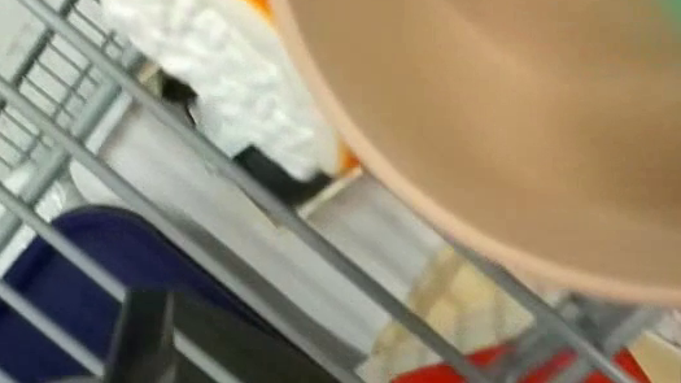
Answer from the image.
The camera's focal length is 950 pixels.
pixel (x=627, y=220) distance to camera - 0.157 m.
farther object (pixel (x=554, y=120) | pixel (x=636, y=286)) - Pixel (x=554, y=120).
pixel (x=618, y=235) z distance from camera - 0.153 m.
